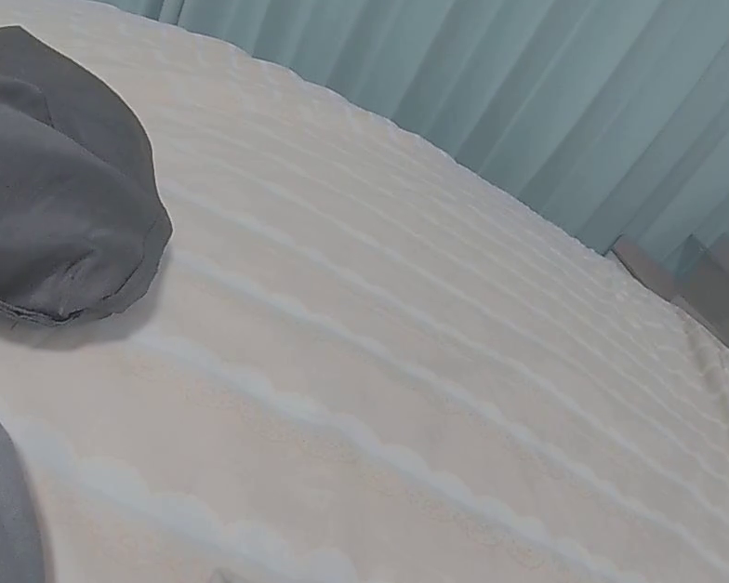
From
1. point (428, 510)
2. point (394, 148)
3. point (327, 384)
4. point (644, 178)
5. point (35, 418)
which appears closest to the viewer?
point (35, 418)

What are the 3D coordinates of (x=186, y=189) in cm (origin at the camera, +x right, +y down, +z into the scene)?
(-12.6, -7.9, 34.4)

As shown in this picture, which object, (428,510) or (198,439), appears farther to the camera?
(428,510)

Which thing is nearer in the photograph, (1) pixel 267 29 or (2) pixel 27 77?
(2) pixel 27 77

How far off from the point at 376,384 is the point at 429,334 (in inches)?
3.57

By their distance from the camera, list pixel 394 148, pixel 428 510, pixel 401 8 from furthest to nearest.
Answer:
pixel 401 8
pixel 394 148
pixel 428 510

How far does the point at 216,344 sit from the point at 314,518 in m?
0.098

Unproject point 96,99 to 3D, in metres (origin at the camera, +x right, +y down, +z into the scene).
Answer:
(-0.144, -0.116, 0.250)

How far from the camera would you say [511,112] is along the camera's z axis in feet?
4.135

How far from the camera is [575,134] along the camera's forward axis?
1.277m

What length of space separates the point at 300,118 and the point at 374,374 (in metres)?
0.488

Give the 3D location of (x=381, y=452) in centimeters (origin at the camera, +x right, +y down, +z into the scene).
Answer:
(0.9, 7.5, 22.1)

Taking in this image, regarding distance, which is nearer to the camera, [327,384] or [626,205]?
[327,384]

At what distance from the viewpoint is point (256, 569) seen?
141mm

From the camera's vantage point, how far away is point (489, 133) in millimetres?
1290

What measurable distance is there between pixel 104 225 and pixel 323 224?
0.759 ft

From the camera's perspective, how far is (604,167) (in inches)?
51.70

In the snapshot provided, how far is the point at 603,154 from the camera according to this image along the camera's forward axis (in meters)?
1.298

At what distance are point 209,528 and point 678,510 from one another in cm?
39.4

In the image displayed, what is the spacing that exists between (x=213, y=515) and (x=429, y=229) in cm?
42.9

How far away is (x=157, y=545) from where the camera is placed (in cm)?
13.0

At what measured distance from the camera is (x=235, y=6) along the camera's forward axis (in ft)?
3.751

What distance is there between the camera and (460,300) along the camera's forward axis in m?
0.421
